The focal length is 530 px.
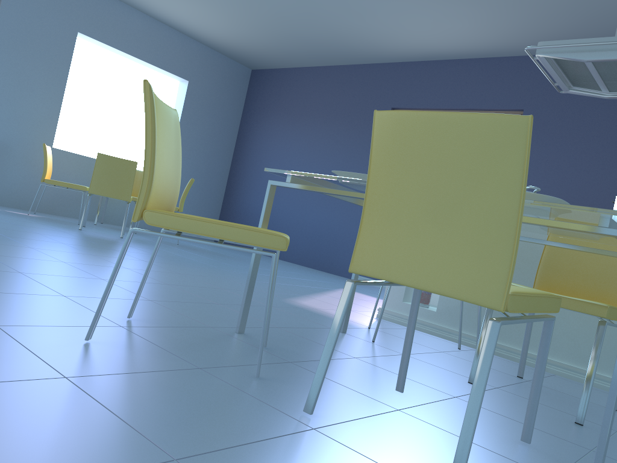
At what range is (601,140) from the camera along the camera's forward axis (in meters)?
4.57

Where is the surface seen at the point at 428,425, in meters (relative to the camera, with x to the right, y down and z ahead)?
(0.29, 0.48, 1.31)

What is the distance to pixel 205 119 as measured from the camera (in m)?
7.13

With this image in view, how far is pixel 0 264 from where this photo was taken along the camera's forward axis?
7.27 feet

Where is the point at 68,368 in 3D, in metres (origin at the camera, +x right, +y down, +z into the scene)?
(-0.52, 0.30, 1.16)

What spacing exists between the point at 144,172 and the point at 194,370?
0.52m

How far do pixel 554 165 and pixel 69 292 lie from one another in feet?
14.0

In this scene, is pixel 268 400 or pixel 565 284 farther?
pixel 565 284

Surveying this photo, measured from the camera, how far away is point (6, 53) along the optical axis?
5.25 metres

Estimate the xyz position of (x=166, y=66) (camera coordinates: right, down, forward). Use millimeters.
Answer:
(-1746, -2036, 6576)

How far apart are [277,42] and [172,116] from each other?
4938mm

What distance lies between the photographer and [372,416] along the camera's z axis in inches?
50.7

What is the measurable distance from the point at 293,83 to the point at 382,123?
6.11m

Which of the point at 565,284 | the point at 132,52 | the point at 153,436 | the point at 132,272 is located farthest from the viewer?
the point at 132,52

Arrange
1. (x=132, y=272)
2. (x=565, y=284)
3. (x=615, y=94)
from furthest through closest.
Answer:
(x=615, y=94) > (x=132, y=272) > (x=565, y=284)

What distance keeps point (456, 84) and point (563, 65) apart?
2669 millimetres

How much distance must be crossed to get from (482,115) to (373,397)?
82 centimetres

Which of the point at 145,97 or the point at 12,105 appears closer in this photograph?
the point at 145,97

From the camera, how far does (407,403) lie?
147 centimetres

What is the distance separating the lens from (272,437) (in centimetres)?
103

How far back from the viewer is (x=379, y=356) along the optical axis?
203 centimetres

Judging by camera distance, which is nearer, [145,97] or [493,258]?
[493,258]

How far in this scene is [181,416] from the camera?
3.39 feet
